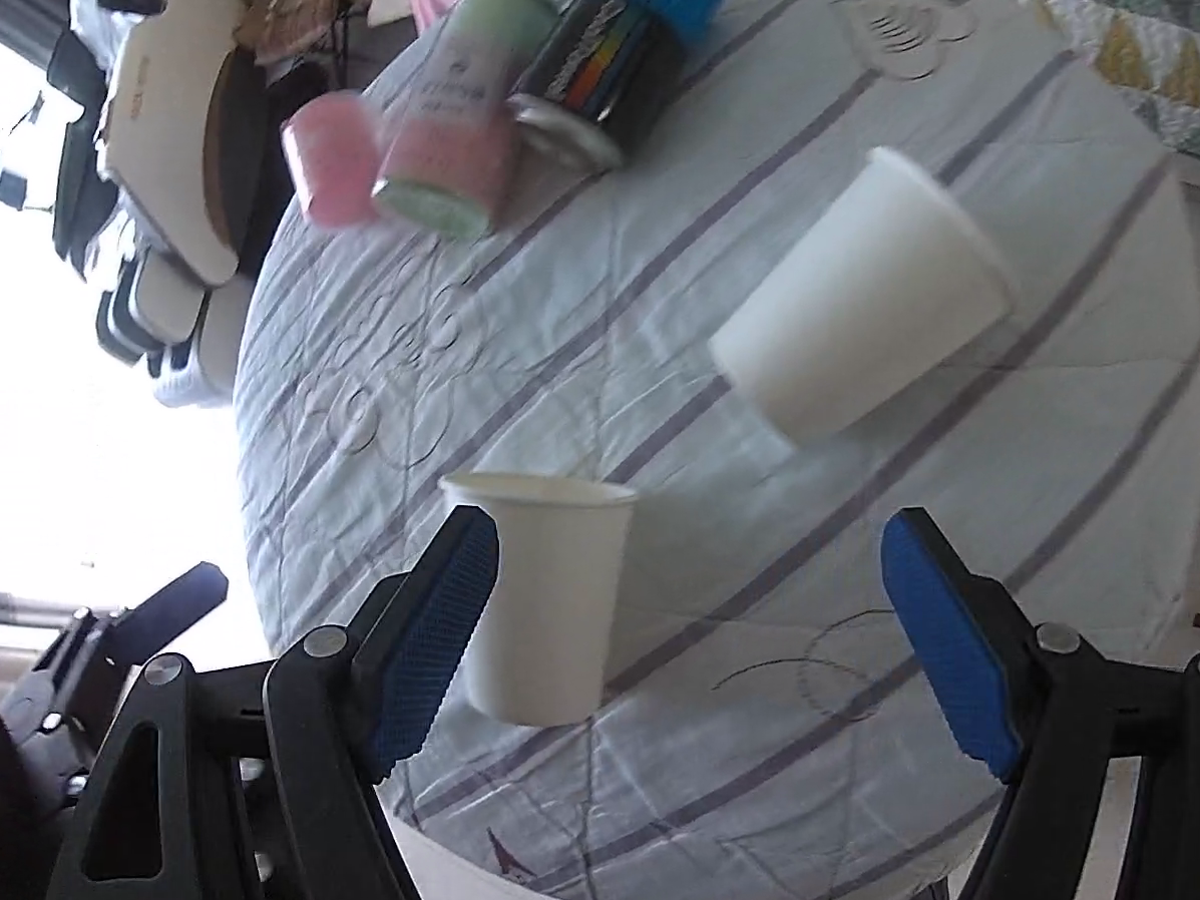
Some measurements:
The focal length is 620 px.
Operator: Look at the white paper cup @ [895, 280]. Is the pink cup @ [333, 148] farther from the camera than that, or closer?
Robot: farther
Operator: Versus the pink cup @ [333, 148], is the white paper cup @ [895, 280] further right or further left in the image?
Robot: right
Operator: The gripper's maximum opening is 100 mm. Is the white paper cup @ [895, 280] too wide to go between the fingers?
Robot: no
